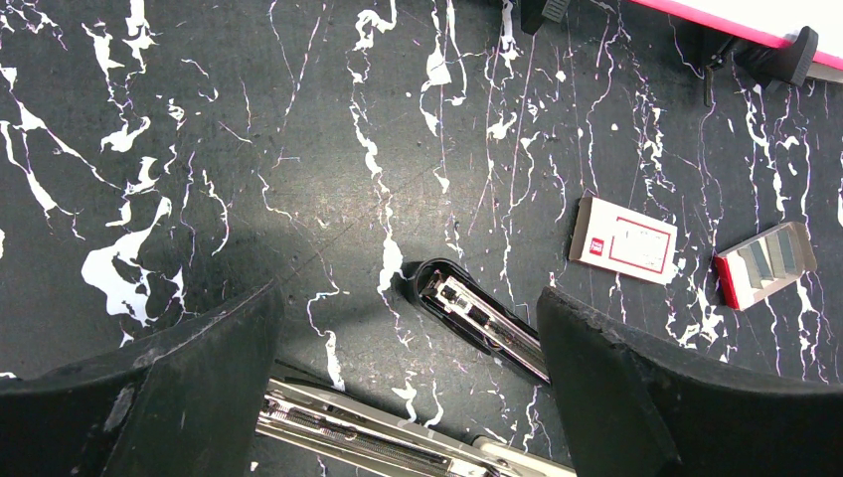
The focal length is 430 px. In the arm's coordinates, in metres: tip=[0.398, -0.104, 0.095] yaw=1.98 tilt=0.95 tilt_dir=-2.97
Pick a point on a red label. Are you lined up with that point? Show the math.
Red label: pixel (595, 248)
Going straight down, the gripper lands at: (361, 281)
Offset right in the image ≈ 0.137 m
Offset up in the image ≈ 0.018 m
Image right, in the arm's axes = (cos(yaw), sin(yaw)) = (cos(1.98), sin(1.98)) = (-0.398, 0.917)
Image up, in the arm's axes = (-sin(yaw), cos(yaw)) = (-0.917, -0.398)
Move = offset right * image right + offset up * image up = 0.137 * (-0.398, 0.917) + 0.018 * (-0.917, -0.398) = (-0.071, 0.118) m
Goal = tip + move = (0.398, -0.104) + (-0.071, 0.118) = (0.327, 0.014) m
Distance to move = sqrt((-0.071)^2 + 0.118^2) = 0.138 m
Lined up (within 0.02 m)? 0.138 >= 0.02, so no
